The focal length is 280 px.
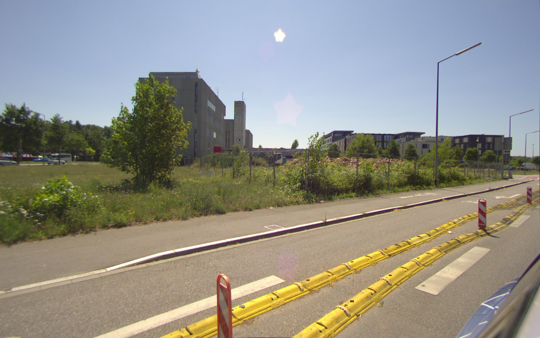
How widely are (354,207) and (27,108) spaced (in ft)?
195

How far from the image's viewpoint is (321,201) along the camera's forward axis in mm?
10605

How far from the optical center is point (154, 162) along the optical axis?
1414 cm

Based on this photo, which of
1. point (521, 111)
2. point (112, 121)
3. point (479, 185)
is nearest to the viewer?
point (112, 121)

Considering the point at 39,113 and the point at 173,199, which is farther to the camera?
the point at 39,113

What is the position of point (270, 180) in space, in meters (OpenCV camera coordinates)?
(0.20, 0.70, 14.33)

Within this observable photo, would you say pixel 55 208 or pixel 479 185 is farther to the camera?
pixel 479 185

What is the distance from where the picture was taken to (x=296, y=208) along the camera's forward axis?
352 inches

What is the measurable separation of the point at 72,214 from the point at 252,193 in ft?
19.6

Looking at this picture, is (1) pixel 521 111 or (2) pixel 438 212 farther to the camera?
(1) pixel 521 111

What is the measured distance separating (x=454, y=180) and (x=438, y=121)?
588 centimetres

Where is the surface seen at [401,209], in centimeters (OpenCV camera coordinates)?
(471, 149, 975)

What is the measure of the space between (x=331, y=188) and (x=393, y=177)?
5583mm

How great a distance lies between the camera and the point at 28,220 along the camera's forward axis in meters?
5.46

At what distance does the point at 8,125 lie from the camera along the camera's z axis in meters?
48.7

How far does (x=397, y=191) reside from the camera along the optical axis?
15106mm

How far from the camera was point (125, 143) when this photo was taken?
556 inches

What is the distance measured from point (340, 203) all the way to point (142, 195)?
22.9 feet

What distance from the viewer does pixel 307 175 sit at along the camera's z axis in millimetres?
11445

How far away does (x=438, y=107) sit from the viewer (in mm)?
18950

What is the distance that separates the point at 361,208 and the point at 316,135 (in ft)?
13.7

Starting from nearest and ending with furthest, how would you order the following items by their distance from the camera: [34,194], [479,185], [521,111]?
[34,194] < [479,185] < [521,111]

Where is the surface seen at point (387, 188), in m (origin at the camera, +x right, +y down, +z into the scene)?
(6.55, 1.20, 15.06)
